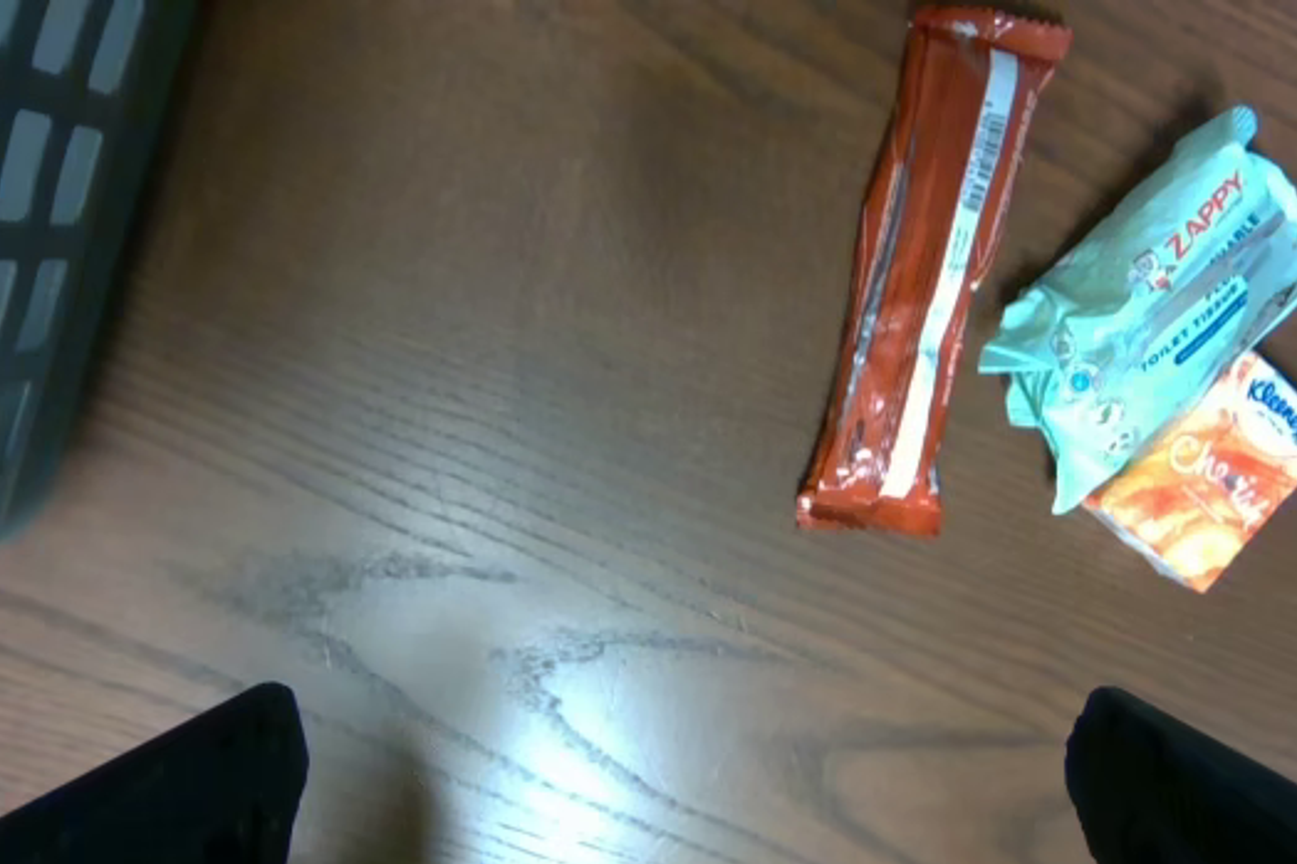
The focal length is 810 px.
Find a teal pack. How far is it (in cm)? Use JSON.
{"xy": [1191, 271], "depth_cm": 25.3}
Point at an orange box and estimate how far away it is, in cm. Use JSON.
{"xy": [1186, 506], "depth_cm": 27.4}
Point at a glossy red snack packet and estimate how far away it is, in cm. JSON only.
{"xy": [983, 53], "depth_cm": 25.4}
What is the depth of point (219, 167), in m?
0.26
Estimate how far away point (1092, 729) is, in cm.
9.1
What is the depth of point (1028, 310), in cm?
27.1
